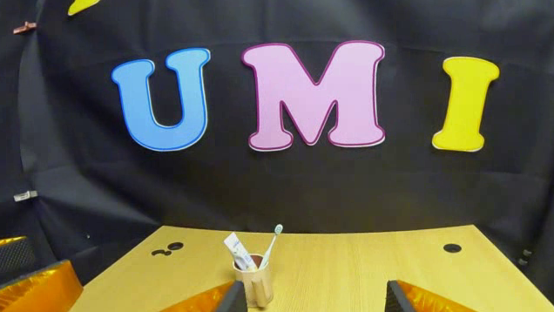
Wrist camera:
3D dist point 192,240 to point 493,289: 89.0 cm
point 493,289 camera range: 41.3 cm
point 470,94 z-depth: 61.1 cm
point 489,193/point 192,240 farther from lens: point 192,240
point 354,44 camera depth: 64.2 cm
